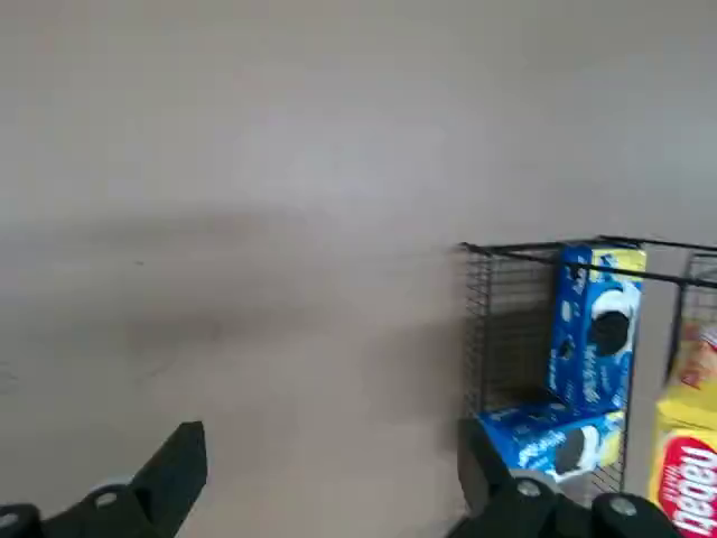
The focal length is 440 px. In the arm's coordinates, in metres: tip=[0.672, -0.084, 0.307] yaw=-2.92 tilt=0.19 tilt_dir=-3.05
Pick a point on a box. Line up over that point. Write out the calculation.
Box: pixel (596, 302)
Where the gripper would land: (298, 284)
Gap right in the image ≈ 0.301 m
Gap up in the image ≈ -0.021 m
Image right, in the arm's axes = (cos(yaw), sin(yaw)) = (cos(-2.92), sin(-2.92)) = (-0.976, -0.220)
Image up, in the arm's axes = (-sin(yaw), cos(yaw)) = (0.220, -0.976)
Move = gap right * image right + gap up * image up = 0.301 * (-0.976, -0.220) + (-0.021) * (0.220, -0.976) = (-0.298, -0.046) m
Goal = tip + move = (0.672, -0.084) + (-0.298, -0.046) = (0.374, -0.130) m
Distance to move = sqrt((-0.298)^2 + (-0.046)^2) = 0.302 m
Lined up before moving (within 0.02 m)? 0.302 >= 0.02, so no
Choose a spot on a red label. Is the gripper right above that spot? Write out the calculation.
Red label: pixel (688, 482)
Where the gripper would land: (298, 284)
Gap right in the image ≈ 0.186 m
Gap up in the image ≈ -0.066 m
Image right, in the arm's axes = (cos(yaw), sin(yaw)) = (cos(-2.92), sin(-2.92)) = (-0.976, -0.220)
Image up, in the arm's axes = (-sin(yaw), cos(yaw)) = (0.220, -0.976)
Move = gap right * image right + gap up * image up = 0.186 * (-0.976, -0.220) + (-0.066) * (0.220, -0.976) = (-0.196, 0.023) m
Goal = tip + move = (0.672, -0.084) + (-0.196, 0.023) = (0.476, -0.061) m
Distance to move = sqrt((-0.196)^2 + 0.023^2) = 0.197 m
Lined up (within 0.02 m)? 0.197 >= 0.02, so no
